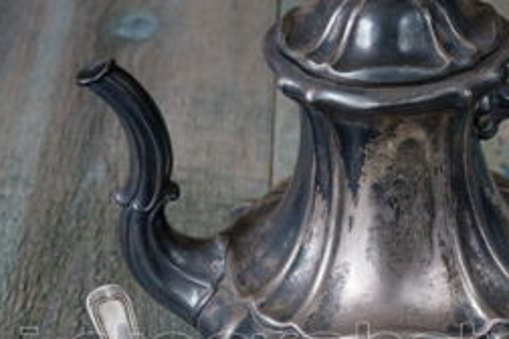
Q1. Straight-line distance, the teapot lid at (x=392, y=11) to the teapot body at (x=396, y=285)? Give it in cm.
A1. 10.4 centimeters.

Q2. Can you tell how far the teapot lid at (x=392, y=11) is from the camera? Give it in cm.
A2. 77.7 centimeters.

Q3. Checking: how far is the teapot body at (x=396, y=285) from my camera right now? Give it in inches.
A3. 32.0 inches.

